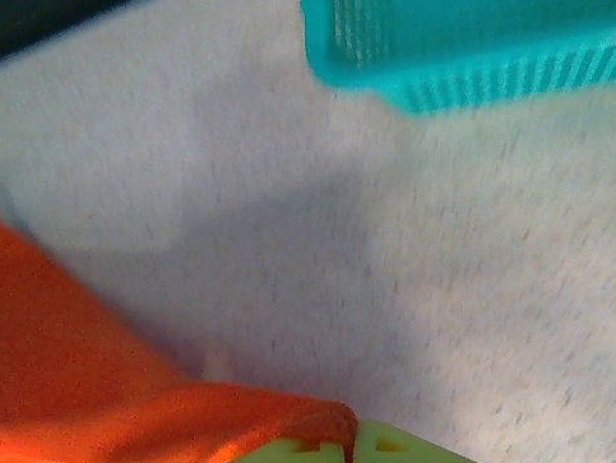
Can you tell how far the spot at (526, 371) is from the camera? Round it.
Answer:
Around 12 inches
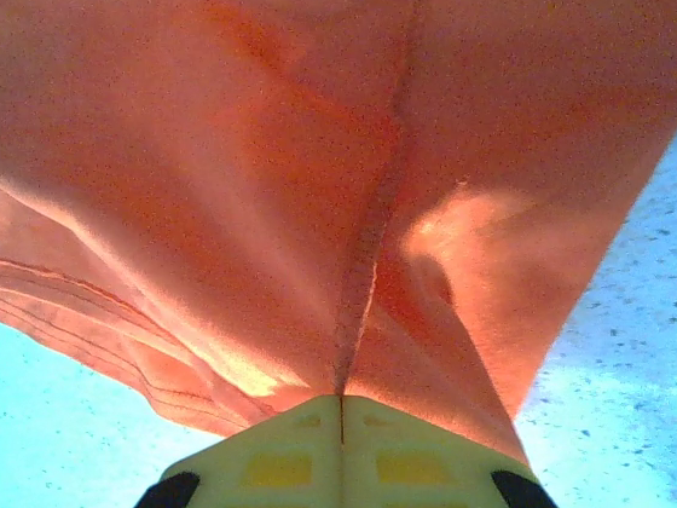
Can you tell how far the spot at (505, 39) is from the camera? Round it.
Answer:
Around 6 inches
